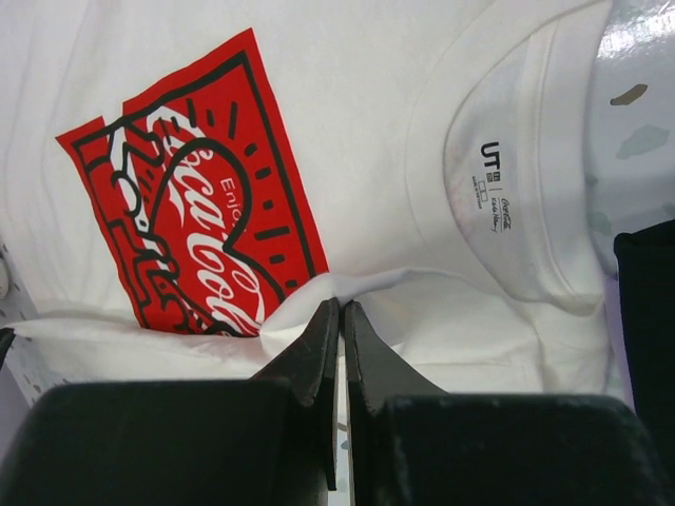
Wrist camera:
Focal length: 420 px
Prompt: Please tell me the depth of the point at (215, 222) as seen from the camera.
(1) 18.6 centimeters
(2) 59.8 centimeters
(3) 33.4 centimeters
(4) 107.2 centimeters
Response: 3

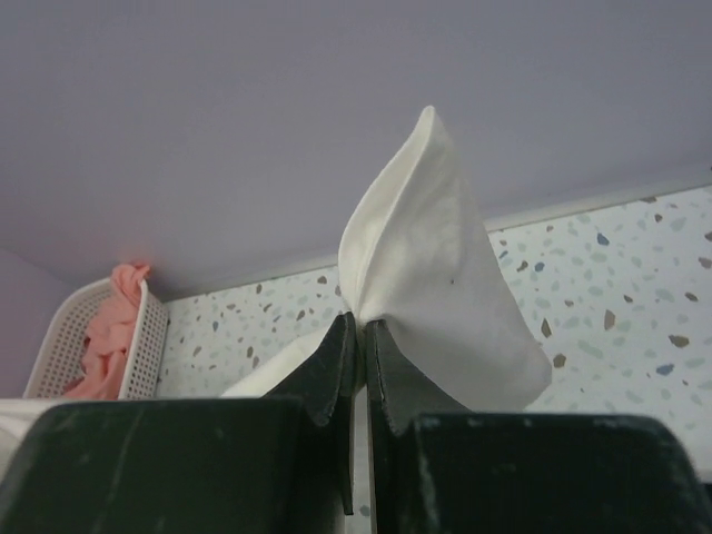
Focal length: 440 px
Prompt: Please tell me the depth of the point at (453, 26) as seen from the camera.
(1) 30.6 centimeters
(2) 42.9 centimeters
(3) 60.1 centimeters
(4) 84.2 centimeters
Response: 2

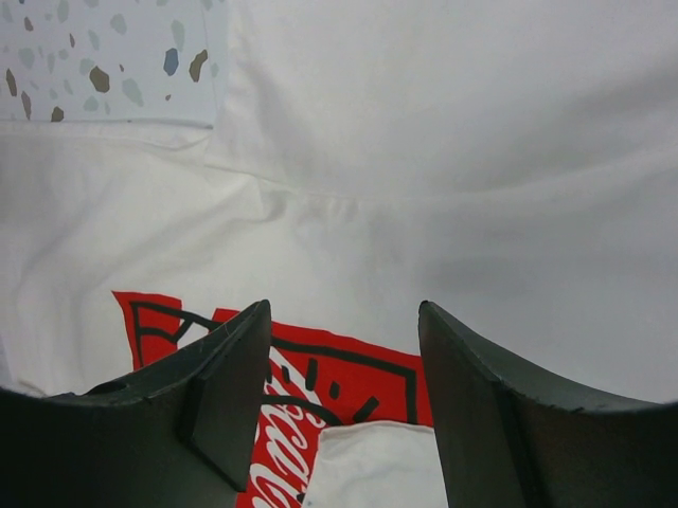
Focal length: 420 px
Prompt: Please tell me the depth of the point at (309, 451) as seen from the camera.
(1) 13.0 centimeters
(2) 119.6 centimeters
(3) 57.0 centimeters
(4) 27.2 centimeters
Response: 4

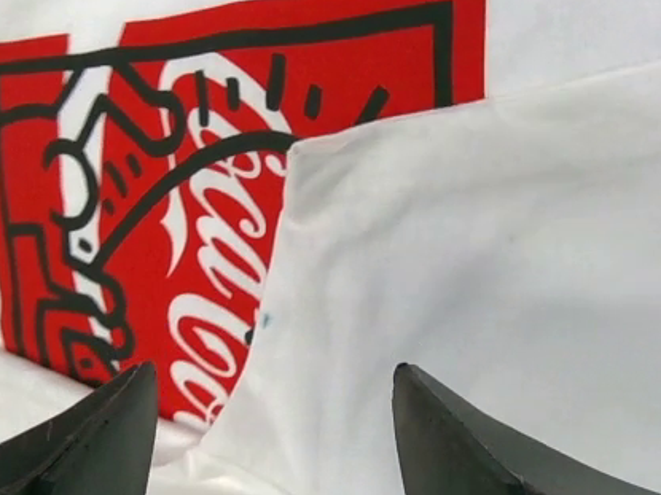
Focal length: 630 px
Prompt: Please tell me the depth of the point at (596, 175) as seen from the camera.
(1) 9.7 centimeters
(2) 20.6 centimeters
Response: 2

